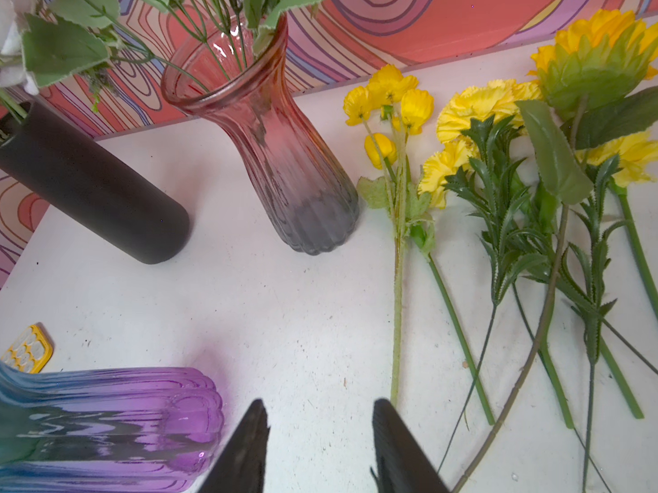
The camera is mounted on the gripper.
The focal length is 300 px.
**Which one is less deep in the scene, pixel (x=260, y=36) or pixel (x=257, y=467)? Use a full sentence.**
Comparing how far pixel (x=260, y=36) and pixel (x=257, y=467) are from the camera, the nearer is pixel (x=257, y=467).

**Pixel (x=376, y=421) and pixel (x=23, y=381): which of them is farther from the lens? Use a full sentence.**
Between pixel (x=376, y=421) and pixel (x=23, y=381), the one lying at greater depth is pixel (x=23, y=381).

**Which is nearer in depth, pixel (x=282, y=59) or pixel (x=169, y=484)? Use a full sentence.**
Looking at pixel (x=282, y=59) and pixel (x=169, y=484), what sits nearer the lens is pixel (x=282, y=59).

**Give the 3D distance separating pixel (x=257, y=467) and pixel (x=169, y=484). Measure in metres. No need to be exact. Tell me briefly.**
A string stretched from pixel (x=257, y=467) to pixel (x=169, y=484) would measure 0.27m.

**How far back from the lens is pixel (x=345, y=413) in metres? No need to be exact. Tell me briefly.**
The picture puts pixel (x=345, y=413) at a depth of 0.28m.

